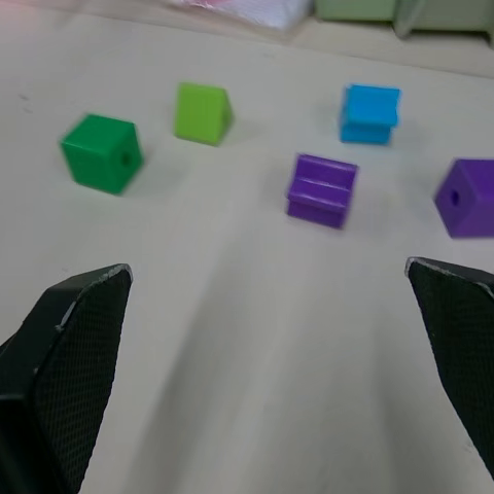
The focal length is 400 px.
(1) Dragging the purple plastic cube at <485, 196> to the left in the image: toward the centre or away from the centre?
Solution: toward the centre
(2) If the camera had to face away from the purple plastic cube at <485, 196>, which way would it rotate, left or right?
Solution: left
